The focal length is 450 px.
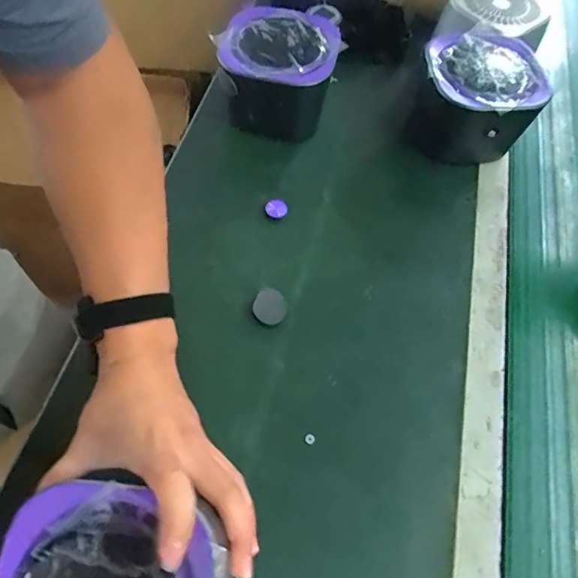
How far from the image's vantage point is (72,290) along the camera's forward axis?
1.00 metres

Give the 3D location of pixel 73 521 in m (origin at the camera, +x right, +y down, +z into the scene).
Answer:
(-0.133, 0.143, 0.279)

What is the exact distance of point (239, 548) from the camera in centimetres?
29.0

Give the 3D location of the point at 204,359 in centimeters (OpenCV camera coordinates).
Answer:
(-9.2, 7.7, 49.1)

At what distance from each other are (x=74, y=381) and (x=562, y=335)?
52.5 cm

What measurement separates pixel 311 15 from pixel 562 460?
0.59 metres

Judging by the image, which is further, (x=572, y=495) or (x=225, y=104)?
(x=225, y=104)

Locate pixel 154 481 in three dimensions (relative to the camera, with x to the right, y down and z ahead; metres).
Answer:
(-0.081, 0.115, 0.271)

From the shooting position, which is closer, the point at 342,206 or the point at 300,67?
the point at 300,67

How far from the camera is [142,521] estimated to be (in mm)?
272

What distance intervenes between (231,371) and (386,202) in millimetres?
291

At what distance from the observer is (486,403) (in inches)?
17.72

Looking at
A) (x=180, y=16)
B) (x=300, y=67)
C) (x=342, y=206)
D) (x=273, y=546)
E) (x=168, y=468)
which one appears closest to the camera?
(x=168, y=468)

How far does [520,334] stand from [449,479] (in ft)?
0.74

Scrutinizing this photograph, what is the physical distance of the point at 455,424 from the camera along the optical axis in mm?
438

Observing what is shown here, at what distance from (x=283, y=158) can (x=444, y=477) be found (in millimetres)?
416

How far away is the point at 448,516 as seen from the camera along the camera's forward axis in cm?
40.3

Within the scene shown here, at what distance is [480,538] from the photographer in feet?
1.30

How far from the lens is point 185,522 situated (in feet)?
0.85

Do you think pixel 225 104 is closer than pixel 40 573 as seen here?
No

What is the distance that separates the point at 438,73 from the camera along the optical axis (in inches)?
20.81

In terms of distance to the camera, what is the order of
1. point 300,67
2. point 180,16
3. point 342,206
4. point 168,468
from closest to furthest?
point 168,468
point 300,67
point 342,206
point 180,16

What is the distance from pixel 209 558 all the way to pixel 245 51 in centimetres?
51.8
